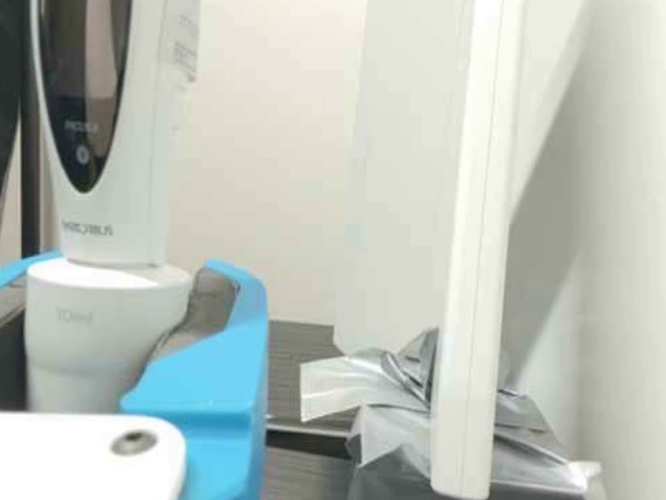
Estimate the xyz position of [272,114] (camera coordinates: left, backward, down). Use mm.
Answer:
(109, -1064, -244)

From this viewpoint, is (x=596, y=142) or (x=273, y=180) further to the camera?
(x=273, y=180)

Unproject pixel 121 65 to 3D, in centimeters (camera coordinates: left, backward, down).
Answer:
(3.3, -9.3, -2.9)

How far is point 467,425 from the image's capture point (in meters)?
0.219

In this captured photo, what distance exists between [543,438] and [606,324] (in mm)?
60

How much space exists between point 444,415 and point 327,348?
0.463 metres

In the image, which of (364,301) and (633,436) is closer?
(633,436)

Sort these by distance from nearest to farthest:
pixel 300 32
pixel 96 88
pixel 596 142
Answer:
pixel 96 88 → pixel 596 142 → pixel 300 32

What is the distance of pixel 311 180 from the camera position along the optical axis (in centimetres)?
106.8

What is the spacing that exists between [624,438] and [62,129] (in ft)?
0.867

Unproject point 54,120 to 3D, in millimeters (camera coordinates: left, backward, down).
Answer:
(45, -96, -21)

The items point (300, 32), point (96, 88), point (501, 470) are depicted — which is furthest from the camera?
point (300, 32)

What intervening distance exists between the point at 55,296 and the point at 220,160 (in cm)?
102.0

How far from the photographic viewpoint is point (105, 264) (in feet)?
0.333

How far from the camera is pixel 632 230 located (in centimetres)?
26.4

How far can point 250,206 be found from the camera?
1.091 meters

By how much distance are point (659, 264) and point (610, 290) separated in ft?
0.091

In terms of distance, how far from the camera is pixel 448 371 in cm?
22.2

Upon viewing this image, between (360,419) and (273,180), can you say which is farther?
(273,180)

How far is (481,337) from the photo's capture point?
0.721ft

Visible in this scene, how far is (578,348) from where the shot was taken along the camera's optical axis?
0.292 metres

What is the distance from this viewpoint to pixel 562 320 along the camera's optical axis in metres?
0.301

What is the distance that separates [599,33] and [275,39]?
85.1cm
